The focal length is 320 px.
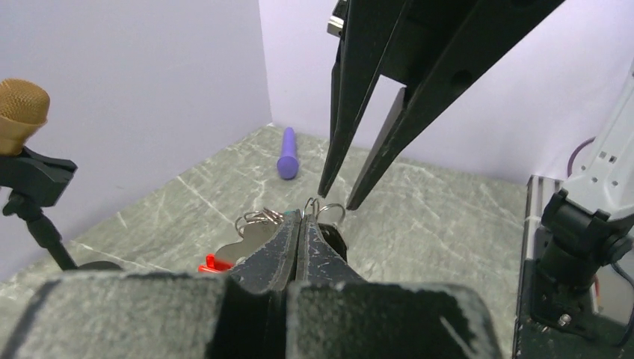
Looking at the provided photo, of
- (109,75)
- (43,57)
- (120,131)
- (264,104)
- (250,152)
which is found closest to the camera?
(43,57)

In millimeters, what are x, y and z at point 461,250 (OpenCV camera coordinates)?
(241, 114, 533)

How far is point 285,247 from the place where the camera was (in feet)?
0.33

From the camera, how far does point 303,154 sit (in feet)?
2.70

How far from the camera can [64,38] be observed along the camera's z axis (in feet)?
1.65

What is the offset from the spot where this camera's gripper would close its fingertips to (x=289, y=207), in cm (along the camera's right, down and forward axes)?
(-4.7, 3.4, 49.6)

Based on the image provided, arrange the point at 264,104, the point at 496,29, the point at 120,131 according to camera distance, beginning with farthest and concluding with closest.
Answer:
1. the point at 264,104
2. the point at 120,131
3. the point at 496,29

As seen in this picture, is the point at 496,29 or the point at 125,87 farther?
the point at 125,87

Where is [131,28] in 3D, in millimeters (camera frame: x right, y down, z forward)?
(-337, -278, 582)

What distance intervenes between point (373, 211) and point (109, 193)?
1.704 feet

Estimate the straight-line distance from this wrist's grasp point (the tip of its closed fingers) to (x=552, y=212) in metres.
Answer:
0.42

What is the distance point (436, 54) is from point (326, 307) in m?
0.12

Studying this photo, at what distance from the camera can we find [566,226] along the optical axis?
0.41 m

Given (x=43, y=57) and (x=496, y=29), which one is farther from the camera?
(x=43, y=57)

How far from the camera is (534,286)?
45.6cm

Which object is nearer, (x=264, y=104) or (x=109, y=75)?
(x=109, y=75)

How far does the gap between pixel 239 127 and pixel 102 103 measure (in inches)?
14.34

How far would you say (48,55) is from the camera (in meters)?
0.49

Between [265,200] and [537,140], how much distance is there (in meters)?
0.57

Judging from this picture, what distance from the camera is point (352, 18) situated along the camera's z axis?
11.6cm

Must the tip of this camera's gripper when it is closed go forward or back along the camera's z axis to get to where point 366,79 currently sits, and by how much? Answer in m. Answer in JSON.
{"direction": "back", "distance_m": 0.020}

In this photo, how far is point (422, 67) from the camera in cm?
13.0

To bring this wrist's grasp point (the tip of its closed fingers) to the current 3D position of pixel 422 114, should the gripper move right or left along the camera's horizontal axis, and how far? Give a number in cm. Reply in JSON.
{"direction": "right", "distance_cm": 5.0}

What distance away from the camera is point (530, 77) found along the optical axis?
2.006ft

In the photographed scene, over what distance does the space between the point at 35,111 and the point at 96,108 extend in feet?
0.88

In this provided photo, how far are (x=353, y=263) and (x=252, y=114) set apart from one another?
0.57 meters

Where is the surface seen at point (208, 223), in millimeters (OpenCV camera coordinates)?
(-205, 79, 612)
